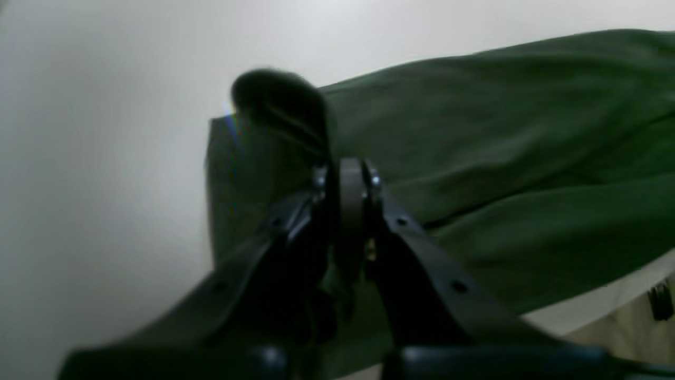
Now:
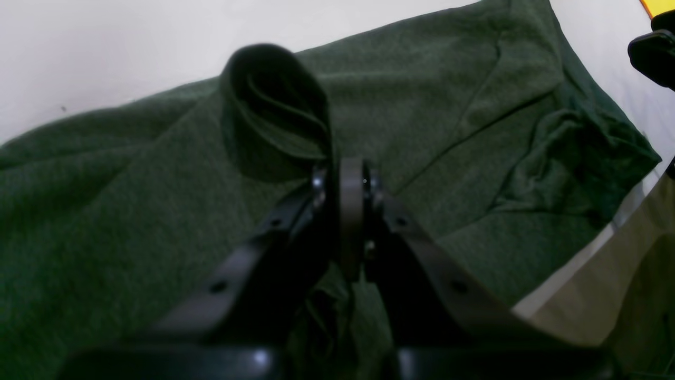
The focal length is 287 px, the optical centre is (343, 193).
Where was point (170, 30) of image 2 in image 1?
[481, 18]
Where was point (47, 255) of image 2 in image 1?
[440, 121]
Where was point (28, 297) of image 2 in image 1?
[433, 139]
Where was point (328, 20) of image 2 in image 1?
[573, 22]
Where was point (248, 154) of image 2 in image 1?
[540, 92]
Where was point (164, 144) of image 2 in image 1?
[495, 77]
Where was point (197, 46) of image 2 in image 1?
[496, 29]
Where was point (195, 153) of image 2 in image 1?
[511, 85]
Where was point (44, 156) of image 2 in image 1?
[434, 73]
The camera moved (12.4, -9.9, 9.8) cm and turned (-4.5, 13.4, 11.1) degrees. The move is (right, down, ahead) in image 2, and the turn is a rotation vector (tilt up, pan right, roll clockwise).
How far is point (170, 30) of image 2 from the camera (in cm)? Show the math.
Same point in image 1: (481, 18)
Lens distortion: small
Corrected for the turn = (481, 18) rotated by (4.5, -13.4, -11.1) degrees = (374, -18)
Shift in x = 374 − 170 = 204 px
Pixels from centre = 374 − 343 = 31 px
Depth = (focal length × move right − pixels from centre × move ahead) ÷ shift = (287 × 12.4 − 31 × 9.8) ÷ 204 = (3558.8 − 303.8) ÷ 204 = 3255 ÷ 204 = 16.0 cm
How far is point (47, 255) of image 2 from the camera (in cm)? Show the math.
Same point in image 1: (440, 121)
Lens distortion: small
Corrected for the turn = (440, 121) rotated by (4.5, -13.4, -11.1) degrees = (354, 90)
Shift in x = 354 − 47 = 307 px
Pixels from centre = 354 − 343 = 11 px
Depth = (focal length × move right − pixels from centre × move ahead) ÷ shift = (287 × 12.4 − 11 × 9.8) ÷ 307 = (3558.8 − 107.8) ÷ 307 = 3451 ÷ 307 = 11.2 cm
